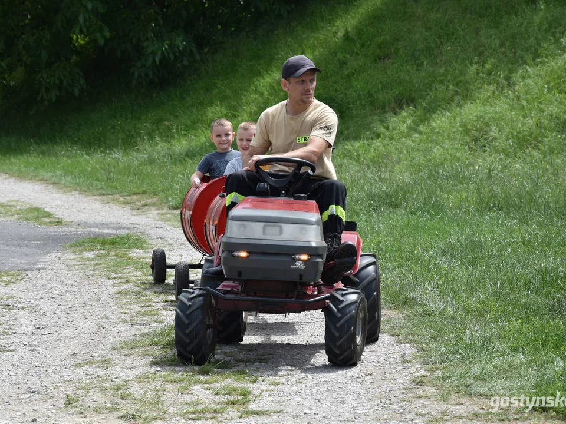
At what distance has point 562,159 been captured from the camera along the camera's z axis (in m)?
28.3

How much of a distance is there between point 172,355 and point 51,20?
42188 millimetres

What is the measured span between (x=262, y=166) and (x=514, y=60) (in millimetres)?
26187

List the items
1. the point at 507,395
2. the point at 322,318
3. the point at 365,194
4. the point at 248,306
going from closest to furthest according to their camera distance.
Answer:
the point at 507,395 < the point at 248,306 < the point at 322,318 < the point at 365,194

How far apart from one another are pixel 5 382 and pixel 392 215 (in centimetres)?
1274

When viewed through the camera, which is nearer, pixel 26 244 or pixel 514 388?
pixel 514 388

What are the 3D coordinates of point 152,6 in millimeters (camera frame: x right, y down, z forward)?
(-4094, -6442, 52458)

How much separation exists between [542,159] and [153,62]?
2351cm

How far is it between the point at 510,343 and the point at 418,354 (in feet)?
2.06

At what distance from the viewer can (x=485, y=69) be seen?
3776 centimetres

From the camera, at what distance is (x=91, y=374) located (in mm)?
10248

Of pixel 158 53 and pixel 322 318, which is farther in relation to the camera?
pixel 158 53

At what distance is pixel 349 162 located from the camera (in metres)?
32.4

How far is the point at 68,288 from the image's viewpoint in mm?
16002

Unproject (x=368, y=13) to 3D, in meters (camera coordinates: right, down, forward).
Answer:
(2.37, -5.49, 46.18)

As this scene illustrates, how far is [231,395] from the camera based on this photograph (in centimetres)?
939

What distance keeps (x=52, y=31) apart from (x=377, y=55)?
12.9m

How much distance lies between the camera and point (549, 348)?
10601mm

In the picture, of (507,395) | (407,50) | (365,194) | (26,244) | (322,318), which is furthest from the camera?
(407,50)

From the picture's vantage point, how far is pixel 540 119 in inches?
1264

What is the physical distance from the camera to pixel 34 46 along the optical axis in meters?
50.4

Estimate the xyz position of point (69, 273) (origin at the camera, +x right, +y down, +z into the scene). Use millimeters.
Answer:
(-2222, 642, 17448)

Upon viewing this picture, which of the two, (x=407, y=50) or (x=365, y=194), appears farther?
(x=407, y=50)
